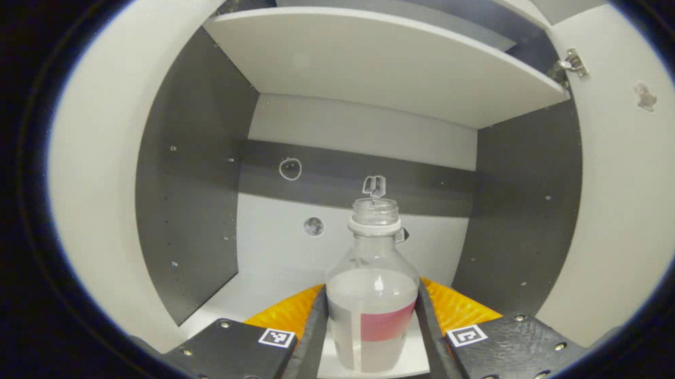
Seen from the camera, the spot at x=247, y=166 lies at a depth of 410 mm.
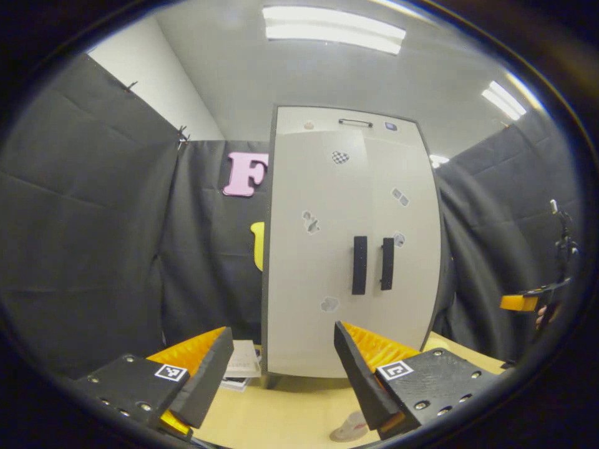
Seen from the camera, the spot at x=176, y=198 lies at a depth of 1037 mm.
